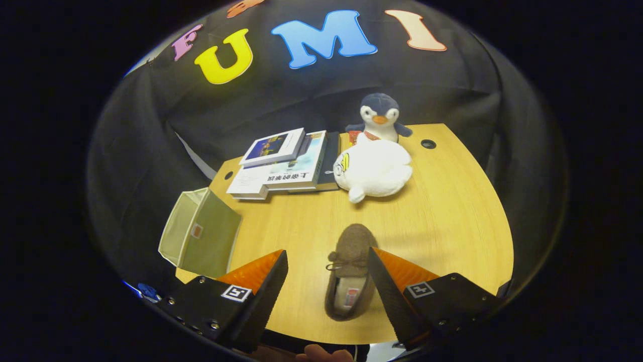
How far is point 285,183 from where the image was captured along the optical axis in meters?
0.441

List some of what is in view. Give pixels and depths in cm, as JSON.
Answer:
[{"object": "white plush", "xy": [374, 168], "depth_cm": 33.3}, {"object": "light wooden desk", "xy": [452, 211], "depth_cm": 31.5}, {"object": "penguin toy", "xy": [379, 118], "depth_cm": 33.6}]

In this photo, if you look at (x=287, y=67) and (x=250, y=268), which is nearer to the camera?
(x=250, y=268)

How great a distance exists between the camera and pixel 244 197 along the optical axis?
19.49 inches

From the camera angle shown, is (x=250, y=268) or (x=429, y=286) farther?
(x=250, y=268)

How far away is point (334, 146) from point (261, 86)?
45.2 cm

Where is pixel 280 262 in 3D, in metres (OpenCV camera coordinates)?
(-0.038, 0.071, 0.119)

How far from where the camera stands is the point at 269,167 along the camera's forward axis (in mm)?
509

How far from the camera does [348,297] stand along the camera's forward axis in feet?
0.791

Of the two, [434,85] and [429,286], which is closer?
[429,286]

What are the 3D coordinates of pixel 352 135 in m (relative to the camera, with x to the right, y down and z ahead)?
(0.075, -0.173, 0.450)

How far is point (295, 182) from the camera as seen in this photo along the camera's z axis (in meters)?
0.430

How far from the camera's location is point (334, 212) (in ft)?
1.378

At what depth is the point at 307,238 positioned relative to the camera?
38.6cm

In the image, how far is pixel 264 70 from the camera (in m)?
0.471

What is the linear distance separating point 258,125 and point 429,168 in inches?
29.25

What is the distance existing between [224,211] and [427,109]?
0.845 m

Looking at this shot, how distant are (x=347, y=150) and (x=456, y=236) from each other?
14.16 inches
